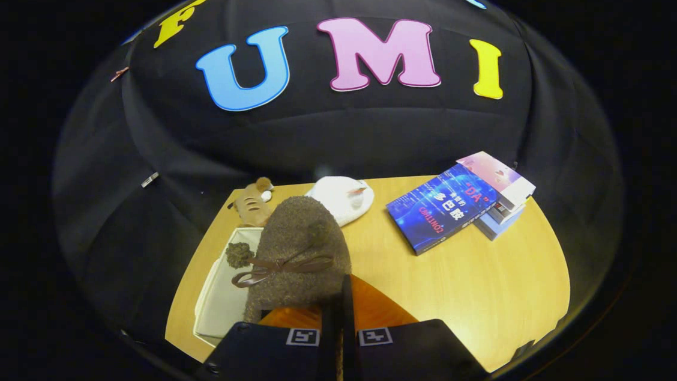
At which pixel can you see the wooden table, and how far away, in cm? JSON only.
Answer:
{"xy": [491, 286], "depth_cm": 28.5}

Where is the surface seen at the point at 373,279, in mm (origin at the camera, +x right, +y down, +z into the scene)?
(74, 217, 376)

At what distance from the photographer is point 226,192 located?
2.575ft

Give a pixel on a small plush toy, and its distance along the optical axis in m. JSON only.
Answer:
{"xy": [252, 205], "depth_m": 0.572}

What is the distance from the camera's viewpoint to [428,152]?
0.661 metres

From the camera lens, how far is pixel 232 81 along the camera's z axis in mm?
467

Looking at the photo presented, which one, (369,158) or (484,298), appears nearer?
(484,298)

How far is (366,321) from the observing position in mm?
76

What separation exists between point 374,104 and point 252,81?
1.284 feet

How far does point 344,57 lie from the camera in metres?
0.439

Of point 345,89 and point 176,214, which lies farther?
point 176,214

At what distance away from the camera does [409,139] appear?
0.628 m

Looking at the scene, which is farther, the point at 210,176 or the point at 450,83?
the point at 210,176

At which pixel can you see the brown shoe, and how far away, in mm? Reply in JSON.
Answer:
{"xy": [297, 256], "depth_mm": 134}

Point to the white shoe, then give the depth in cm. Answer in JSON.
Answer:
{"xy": [344, 199], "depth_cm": 45.0}

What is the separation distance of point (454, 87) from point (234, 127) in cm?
76.7

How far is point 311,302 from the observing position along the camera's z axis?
0.327 feet

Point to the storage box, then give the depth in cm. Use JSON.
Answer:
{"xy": [221, 298], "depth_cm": 25.6}

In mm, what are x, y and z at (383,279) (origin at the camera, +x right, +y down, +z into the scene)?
(96, 215, 372)

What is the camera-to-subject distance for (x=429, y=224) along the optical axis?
1.338 ft

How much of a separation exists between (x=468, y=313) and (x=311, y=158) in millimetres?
703

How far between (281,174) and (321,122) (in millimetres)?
288
